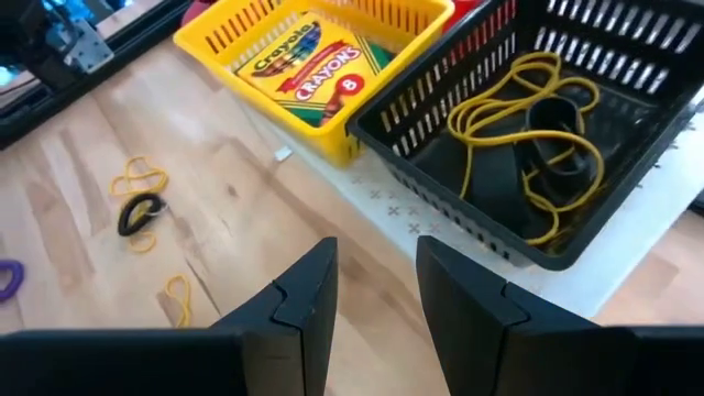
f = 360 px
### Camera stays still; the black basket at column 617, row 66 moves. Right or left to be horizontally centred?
Left.

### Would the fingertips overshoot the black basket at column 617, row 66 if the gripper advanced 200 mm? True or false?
True.

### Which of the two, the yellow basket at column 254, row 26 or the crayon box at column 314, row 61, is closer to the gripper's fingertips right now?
The crayon box.

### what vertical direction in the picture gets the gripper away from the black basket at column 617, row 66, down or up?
Down.

